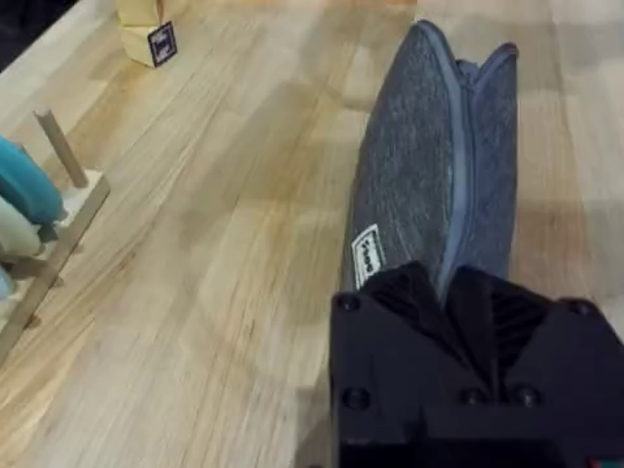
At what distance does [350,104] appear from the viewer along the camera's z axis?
378 millimetres

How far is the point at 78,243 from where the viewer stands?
0.941ft

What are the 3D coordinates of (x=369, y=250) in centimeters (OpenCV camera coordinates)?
(2.9, 0.8, 23.6)

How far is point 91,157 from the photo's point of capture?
0.331 metres

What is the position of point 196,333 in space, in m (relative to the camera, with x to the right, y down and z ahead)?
(-0.061, 0.053, 0.254)

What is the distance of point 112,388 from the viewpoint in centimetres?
23.5

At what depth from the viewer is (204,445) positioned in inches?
8.68

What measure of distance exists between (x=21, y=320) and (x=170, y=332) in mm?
77

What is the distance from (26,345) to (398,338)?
0.698ft

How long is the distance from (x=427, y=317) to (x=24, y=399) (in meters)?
0.205

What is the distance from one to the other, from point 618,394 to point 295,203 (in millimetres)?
233

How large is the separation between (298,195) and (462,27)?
0.889ft

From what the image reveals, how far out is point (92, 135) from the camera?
34.5 centimetres

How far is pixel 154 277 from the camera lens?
0.275 metres

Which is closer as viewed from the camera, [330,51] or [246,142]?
[246,142]

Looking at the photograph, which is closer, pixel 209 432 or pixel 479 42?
pixel 209 432

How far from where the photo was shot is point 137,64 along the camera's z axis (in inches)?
15.74

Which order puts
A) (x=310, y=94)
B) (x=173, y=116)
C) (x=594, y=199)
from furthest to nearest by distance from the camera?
(x=310, y=94), (x=173, y=116), (x=594, y=199)

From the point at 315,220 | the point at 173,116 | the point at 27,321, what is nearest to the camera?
the point at 27,321

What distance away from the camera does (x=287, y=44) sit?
1.401ft

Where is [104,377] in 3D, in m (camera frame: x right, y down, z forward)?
(-0.104, 0.072, 0.238)

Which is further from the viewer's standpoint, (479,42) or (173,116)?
(479,42)

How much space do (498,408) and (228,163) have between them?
0.898 feet
